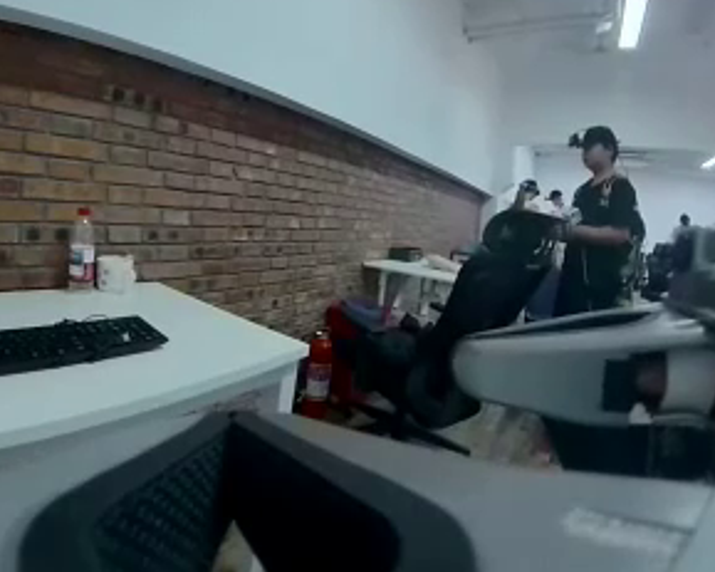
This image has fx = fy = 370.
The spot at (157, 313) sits 768 millimetres from the camera.
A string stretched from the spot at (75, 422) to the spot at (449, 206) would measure 3550 millimetres.
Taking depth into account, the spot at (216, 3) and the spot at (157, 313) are 900 millimetres apart.
